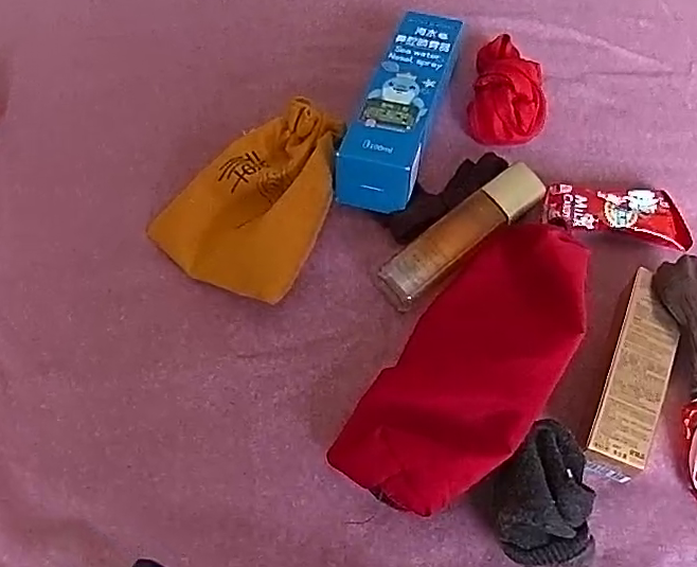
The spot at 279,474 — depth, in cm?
34.8
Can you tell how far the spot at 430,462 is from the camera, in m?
0.310
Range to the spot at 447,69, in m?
0.434
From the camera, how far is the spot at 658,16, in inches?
21.4
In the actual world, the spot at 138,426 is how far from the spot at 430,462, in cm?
17.5
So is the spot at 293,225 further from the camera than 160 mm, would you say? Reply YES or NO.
YES
